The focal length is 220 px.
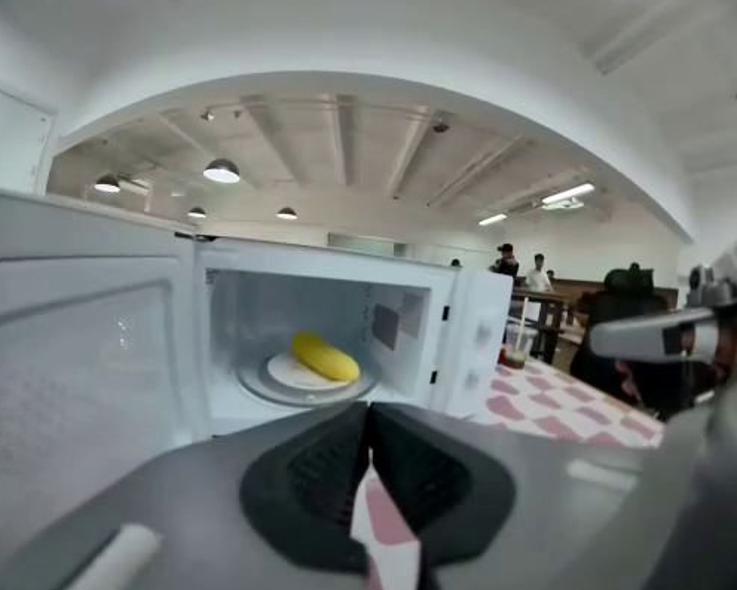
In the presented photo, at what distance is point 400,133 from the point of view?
3376 millimetres

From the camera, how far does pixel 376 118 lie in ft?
10.082

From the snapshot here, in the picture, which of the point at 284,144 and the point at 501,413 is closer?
the point at 501,413

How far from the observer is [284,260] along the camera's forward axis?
227mm

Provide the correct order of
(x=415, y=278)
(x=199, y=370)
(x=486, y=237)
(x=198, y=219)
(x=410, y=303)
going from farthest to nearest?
(x=486, y=237) > (x=198, y=219) > (x=410, y=303) > (x=415, y=278) > (x=199, y=370)

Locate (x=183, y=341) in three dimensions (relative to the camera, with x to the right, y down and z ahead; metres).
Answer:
(-0.175, 0.045, 0.173)

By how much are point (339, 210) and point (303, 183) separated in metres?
1.172

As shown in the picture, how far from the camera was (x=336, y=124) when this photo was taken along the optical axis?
3.249m

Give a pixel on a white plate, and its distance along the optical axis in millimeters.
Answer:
(286, 375), 337 millimeters

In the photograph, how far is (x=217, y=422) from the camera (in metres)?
0.221

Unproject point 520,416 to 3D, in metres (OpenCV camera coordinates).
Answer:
(0.287, 0.230, 0.348)

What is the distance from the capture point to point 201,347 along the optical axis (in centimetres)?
20.5

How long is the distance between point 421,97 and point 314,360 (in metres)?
1.659

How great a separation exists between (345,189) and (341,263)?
5914 mm

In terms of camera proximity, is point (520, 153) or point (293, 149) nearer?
point (520, 153)

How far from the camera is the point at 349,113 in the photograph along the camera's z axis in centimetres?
303.3

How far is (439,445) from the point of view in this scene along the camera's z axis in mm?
67

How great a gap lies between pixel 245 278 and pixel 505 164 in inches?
187.44
